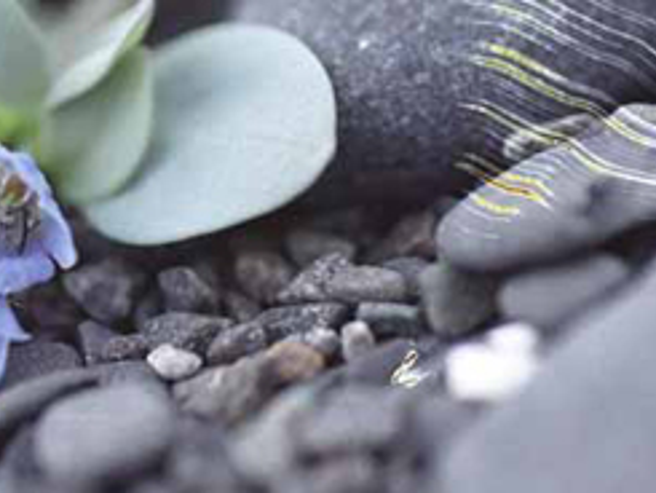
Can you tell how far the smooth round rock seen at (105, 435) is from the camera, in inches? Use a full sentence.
The depth of the smooth round rock seen at (105, 435) is 5.4 inches.
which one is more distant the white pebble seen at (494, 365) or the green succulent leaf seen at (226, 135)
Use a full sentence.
Given the white pebble seen at (494, 365) and the green succulent leaf seen at (226, 135), the farther one from the lens is the green succulent leaf.
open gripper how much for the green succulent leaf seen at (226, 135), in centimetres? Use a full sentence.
The estimated width of the green succulent leaf seen at (226, 135) is 1.4 centimetres.
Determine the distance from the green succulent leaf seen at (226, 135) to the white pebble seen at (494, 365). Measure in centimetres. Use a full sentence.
The distance separating the green succulent leaf seen at (226, 135) and the white pebble seen at (494, 365) is roughly 3.7 centimetres.
